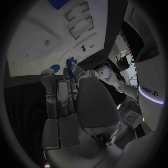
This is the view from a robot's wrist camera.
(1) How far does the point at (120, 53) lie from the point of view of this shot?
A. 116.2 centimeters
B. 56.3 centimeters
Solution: A.
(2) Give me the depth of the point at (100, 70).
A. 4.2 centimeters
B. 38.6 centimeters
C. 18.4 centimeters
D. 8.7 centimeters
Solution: B.
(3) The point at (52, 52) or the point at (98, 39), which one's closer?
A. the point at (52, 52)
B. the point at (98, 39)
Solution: A.
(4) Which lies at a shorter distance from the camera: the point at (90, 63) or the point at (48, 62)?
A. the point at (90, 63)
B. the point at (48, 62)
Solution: B.
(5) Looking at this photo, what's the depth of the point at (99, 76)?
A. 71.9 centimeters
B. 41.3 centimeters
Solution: B.
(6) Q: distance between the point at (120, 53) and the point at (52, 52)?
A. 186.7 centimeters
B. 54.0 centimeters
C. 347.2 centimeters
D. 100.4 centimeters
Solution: A.
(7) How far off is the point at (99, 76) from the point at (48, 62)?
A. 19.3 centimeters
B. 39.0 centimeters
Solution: B.
